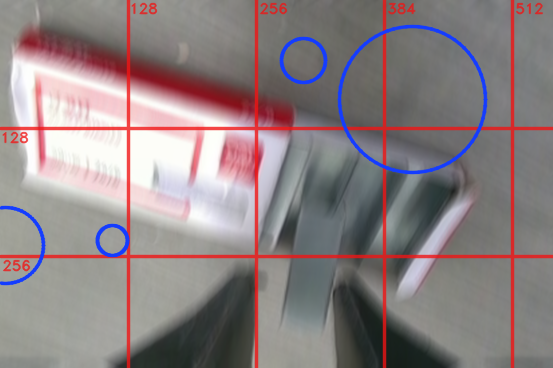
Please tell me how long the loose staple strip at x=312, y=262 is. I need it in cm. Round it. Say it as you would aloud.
Three centimetres.

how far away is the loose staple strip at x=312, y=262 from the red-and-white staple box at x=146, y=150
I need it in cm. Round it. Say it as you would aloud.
Five centimetres.

